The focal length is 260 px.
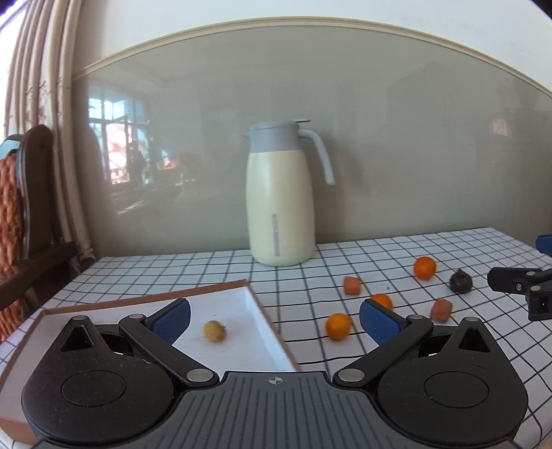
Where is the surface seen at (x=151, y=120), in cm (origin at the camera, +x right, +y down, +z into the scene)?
(-31.3, -29.8, 55.0)

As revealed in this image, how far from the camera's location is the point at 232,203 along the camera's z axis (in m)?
0.617

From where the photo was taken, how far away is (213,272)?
501mm

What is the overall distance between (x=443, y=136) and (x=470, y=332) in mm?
704

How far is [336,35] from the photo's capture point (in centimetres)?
48.7

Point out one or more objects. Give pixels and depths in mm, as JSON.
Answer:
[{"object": "small yellowish fruit", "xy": [214, 331], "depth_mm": 292}, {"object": "shallow tray", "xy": [265, 317], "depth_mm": 278}]

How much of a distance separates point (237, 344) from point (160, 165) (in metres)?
0.490

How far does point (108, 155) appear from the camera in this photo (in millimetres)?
571

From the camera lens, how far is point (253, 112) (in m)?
0.553

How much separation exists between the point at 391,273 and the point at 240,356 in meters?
0.309

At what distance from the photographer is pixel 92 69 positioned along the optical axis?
1.588 ft

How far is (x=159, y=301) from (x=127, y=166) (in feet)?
1.439

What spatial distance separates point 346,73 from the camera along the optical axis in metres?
0.522

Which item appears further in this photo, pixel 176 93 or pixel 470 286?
pixel 176 93

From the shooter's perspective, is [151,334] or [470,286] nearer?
[151,334]

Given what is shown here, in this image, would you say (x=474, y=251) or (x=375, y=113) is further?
(x=375, y=113)

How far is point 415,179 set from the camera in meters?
0.600

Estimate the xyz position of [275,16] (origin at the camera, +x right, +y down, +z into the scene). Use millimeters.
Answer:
(-1, -557, 471)
